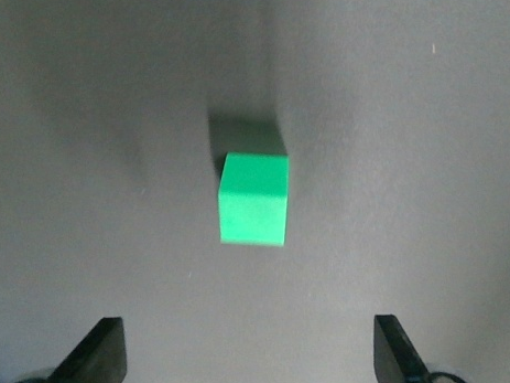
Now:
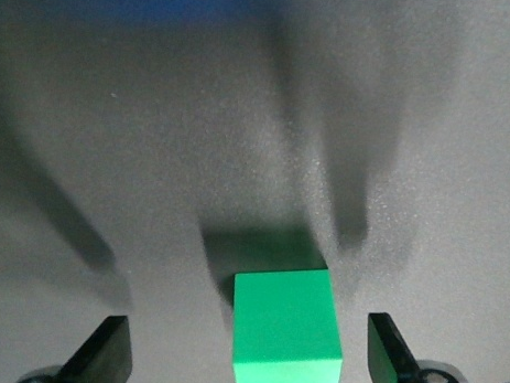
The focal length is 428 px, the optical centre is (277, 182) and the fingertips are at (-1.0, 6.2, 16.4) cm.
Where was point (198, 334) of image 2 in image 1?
[197, 209]
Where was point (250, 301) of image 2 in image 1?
[234, 166]
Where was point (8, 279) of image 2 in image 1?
[72, 144]
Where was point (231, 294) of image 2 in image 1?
[222, 166]
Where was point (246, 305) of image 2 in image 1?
[231, 168]
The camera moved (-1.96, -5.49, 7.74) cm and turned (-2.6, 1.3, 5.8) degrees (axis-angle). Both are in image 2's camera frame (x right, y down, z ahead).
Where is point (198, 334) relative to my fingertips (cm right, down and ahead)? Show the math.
In image 1: (197, 209)
Lens distortion: small
With the camera's turn undone = (197, 209) rotated by (2.6, -1.3, -5.8) degrees = (189, 198)
Shift in y = 198 − 334 = -136 px
Pixels from centre = 198 − 182 = 16 px
Depth = (focal length × move down − pixels from centre × move ahead) ÷ shift = (428 × (-5.49) − 16 × 7.74) ÷ (-136) = (-2349.72 − 123.84) ÷ (-136) = -2473.56 ÷ (-136) = 18.2 cm
Right of the camera = (x − centre x) × depth ÷ focal length = (198 − 277) × 18.2 ÷ 428 = -3.4 cm
Down from the camera = (y − centre y) × depth ÷ focal length = (334 − 182) × 18.2 ÷ 428 = 6.5 cm
From the fingertips = (right, down, depth) − fingertips = (-3.4, 6.5, 18.2) − (-1.0, 6.2, 16.4) = (-2.4, 0.3, 1.8) cm
Between the fingers? no
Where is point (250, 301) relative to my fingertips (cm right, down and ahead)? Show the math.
In image 1: (234, 166)
Lens distortion: small
With the camera's turn undone = (234, 166) rotated by (2.6, -1.3, -5.8) degrees = (222, 151)
Shift in y = 151 − 301 = -150 px
Pixels from centre = 151 − 182 = -31 px
Depth = (focal length × move down − pixels from centre × move ahead) ÷ shift = (428 × (-5.49) − (-31) × 7.74) ÷ (-150) = (-2349.72 − (-239.94)) ÷ (-150) = -2109.78 ÷ (-150) = 14.1 cm
Right of the camera = (x − centre x) × depth ÷ focal length = (250 − 277) × 14.1 ÷ 428 = -0.9 cm
Down from the camera = (y − centre y) × depth ÷ focal length = (301 − 182) × 14.1 ÷ 428 = 3.9 cm
From the fingertips = (right, down, depth) − fingertips = (-0.9, 3.9, 14.1) − (-1.0, 6.2, 16.4) = (0.1, -2.3, -2.3) cm
Between the fingers? no
